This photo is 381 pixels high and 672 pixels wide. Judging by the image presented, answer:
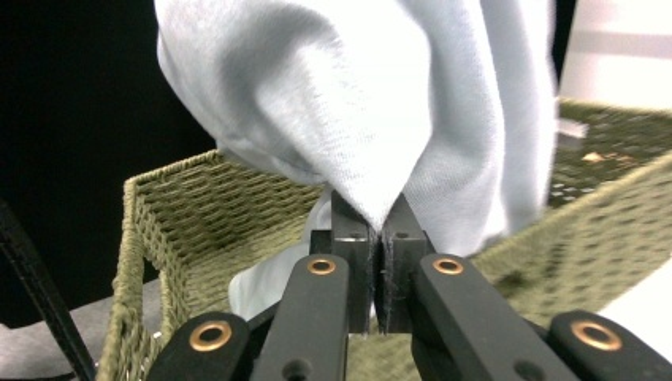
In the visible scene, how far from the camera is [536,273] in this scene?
186 millimetres

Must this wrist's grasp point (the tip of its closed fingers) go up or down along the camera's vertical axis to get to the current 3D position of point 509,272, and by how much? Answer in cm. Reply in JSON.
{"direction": "down", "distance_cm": 3.2}

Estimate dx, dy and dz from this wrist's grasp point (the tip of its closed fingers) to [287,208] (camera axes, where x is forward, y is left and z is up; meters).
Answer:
(0.283, 0.063, -0.011)

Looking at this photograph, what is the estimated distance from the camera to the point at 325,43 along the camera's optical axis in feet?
0.29

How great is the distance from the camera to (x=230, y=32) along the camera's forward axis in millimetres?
94

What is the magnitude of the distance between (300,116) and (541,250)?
0.491ft

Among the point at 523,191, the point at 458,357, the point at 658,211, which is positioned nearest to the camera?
the point at 458,357

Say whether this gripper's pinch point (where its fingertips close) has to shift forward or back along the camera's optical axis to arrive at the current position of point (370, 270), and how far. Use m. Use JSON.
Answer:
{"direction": "back", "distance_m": 0.026}

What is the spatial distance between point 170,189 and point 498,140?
1.012 feet

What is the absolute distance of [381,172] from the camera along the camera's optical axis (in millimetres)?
93

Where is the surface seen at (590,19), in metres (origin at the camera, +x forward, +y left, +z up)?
(1.216, -0.911, 0.611)

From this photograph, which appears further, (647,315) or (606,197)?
(647,315)

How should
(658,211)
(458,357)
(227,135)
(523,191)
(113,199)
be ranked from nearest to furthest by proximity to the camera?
(458,357)
(227,135)
(523,191)
(658,211)
(113,199)

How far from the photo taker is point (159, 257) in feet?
0.91

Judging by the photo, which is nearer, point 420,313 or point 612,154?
point 420,313

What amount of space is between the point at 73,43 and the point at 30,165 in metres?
0.28

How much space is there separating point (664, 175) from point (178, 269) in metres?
0.38

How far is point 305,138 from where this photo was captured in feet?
0.31

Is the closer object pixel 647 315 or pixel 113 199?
pixel 647 315

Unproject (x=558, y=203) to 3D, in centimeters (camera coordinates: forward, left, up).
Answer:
(33.0, -21.6, -1.2)

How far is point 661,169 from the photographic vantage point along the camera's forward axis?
0.19 meters

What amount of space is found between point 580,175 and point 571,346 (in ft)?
1.02

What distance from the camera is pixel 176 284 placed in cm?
29.9

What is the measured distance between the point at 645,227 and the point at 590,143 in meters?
0.10

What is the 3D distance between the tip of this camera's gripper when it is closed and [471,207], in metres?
0.05

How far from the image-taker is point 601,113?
0.27 metres

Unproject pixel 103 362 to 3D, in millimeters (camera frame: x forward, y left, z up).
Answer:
(153, 104, -77)
